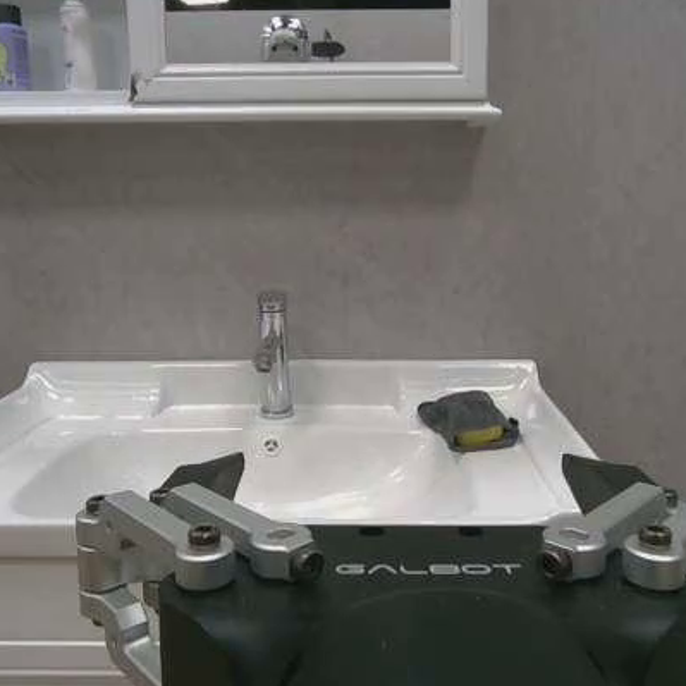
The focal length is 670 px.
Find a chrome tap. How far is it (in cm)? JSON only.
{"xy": [270, 360], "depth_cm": 90.7}
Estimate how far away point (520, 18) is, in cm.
99.2
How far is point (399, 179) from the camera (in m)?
1.03
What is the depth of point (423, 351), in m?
1.08
